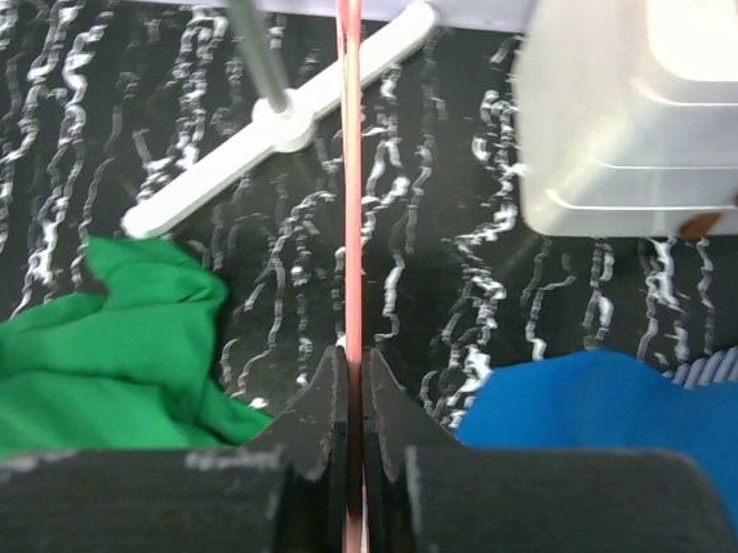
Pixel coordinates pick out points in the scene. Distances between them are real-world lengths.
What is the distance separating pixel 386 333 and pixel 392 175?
157mm

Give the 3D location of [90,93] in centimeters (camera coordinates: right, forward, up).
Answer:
(-30.1, 54.4, 19.8)

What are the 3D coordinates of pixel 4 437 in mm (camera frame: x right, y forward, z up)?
(-311, 417, -137)

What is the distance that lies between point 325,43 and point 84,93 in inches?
10.51

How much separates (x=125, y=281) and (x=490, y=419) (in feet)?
1.147

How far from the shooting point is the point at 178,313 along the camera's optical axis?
440mm

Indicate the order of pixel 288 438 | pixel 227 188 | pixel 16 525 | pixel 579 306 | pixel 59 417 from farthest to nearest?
pixel 227 188
pixel 579 306
pixel 59 417
pixel 288 438
pixel 16 525

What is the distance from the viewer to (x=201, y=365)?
45.1cm

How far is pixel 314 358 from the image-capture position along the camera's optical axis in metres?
0.472

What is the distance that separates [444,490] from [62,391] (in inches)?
19.25

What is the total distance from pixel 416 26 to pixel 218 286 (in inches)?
12.83

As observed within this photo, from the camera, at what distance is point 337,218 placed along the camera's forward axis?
50.0cm

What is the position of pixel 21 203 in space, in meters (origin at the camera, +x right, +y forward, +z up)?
(-0.363, 0.521, 0.077)

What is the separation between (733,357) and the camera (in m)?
0.436

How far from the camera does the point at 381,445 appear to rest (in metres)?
0.076

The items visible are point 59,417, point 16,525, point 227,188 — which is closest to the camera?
point 16,525

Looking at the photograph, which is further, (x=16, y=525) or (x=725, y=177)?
(x=725, y=177)

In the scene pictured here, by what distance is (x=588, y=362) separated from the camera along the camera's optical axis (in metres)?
0.429

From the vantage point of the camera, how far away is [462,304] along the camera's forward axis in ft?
1.561

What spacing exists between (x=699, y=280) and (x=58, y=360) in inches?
23.32

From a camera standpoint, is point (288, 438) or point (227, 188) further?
point (227, 188)

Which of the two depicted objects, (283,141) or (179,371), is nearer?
(179,371)

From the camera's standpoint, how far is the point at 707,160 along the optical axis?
327 mm
